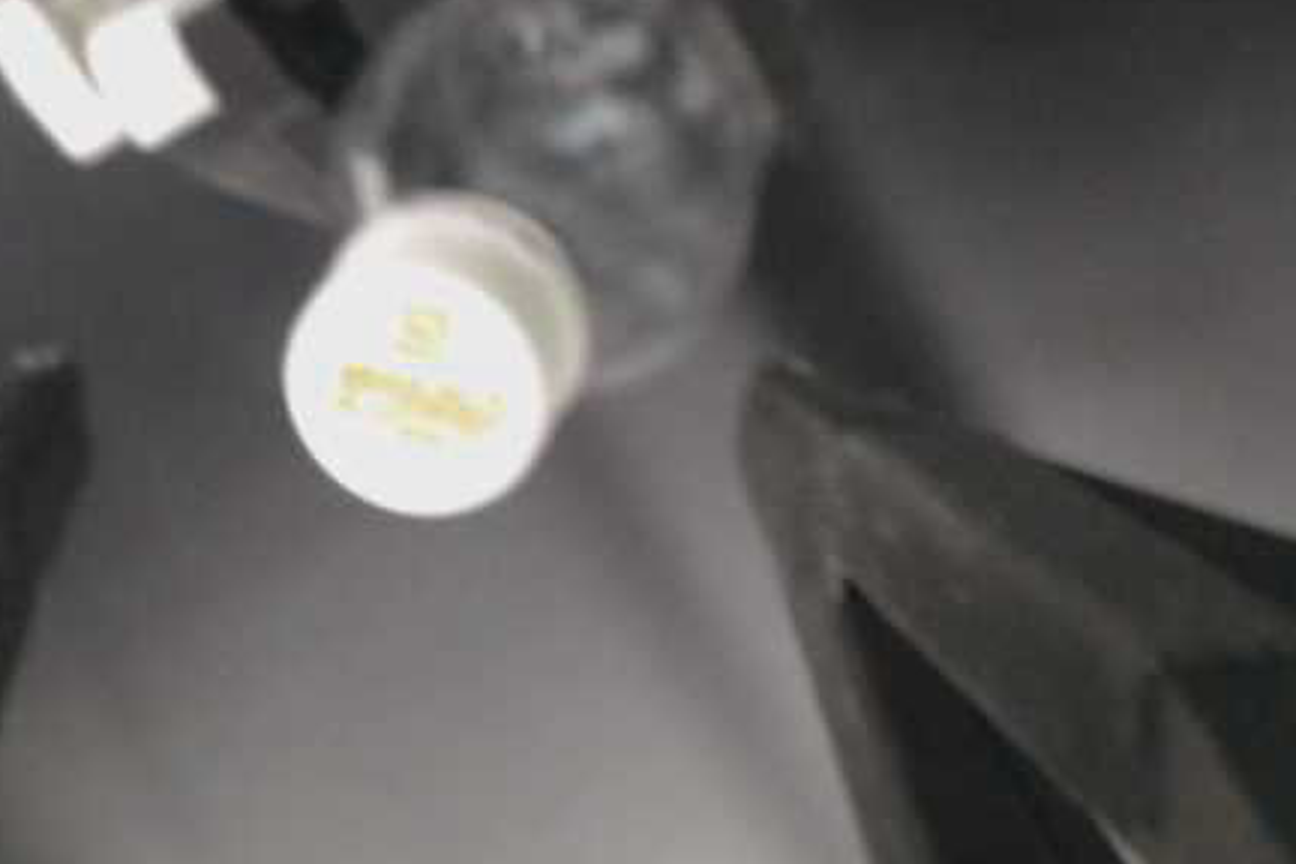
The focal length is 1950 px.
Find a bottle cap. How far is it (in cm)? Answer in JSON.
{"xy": [430, 358], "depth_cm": 21.5}
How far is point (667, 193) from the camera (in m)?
0.275
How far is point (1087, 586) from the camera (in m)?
0.097
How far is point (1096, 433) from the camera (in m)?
0.384
